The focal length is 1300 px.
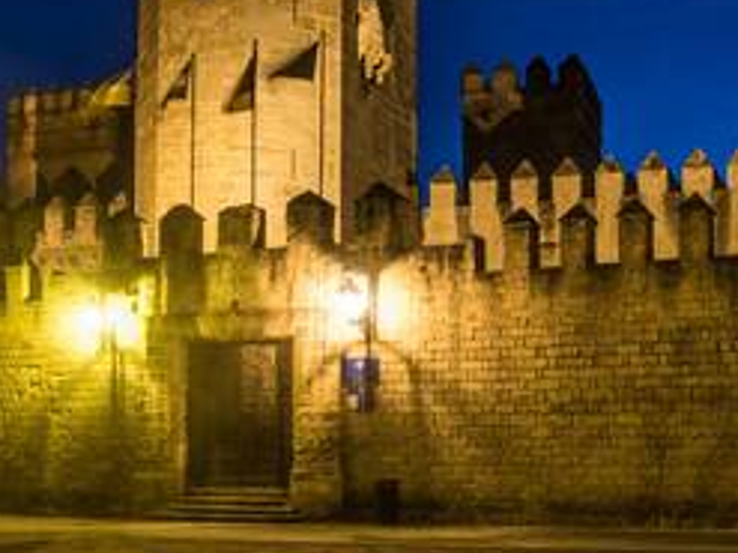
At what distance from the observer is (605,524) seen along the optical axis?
17206 mm

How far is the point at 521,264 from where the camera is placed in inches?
715

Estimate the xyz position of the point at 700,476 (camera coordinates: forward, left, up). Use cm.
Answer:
(1694, -429, -259)

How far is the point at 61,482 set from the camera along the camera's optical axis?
20641mm

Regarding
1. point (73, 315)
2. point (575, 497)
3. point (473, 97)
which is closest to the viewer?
point (575, 497)

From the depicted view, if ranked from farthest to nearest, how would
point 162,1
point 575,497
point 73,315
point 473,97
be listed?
point 473,97 > point 162,1 > point 73,315 > point 575,497

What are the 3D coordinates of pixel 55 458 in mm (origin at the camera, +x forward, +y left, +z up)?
(20698, 4982, -2889)

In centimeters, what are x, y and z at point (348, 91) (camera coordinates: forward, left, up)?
(2923, 47, 416)

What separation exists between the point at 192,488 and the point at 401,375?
404cm

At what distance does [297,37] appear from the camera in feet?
93.1

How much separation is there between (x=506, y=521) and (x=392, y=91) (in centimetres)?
1665

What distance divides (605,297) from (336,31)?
13.2 meters

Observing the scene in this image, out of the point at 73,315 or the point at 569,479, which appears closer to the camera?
the point at 569,479

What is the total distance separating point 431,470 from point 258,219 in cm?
495

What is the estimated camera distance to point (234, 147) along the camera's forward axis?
91.7ft

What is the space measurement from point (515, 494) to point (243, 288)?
5.21 m

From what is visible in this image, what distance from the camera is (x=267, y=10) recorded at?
1105 inches

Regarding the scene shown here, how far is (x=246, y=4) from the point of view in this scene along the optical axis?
27945 mm

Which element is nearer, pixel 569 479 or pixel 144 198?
pixel 569 479

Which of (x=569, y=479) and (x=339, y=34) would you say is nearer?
(x=569, y=479)

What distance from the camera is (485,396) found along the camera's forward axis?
18.1m

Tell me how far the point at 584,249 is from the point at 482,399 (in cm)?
249

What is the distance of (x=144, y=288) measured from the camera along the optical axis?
20.4 m
